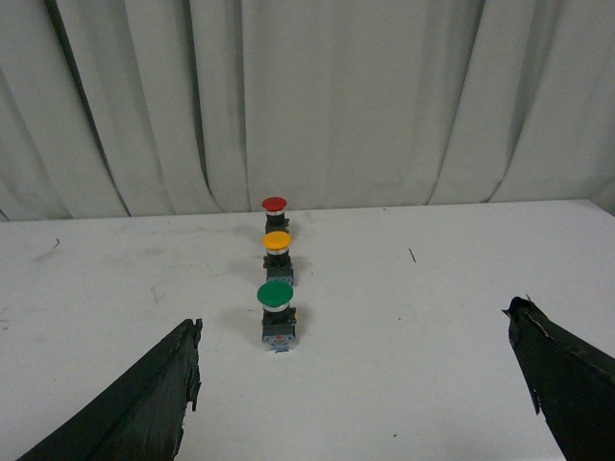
**Find: distance between gripper tips and the yellow button @ 276,240. (in mm) Leave out the unit.**
392

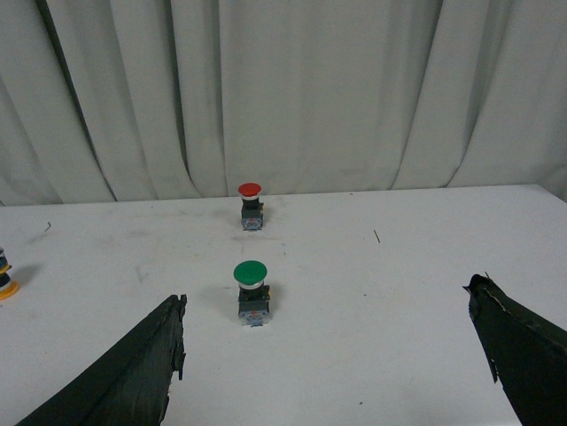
**Find: distance between gripper tips and the green-capped button @ 251,272. (in mm) Leave out the unit.**
312

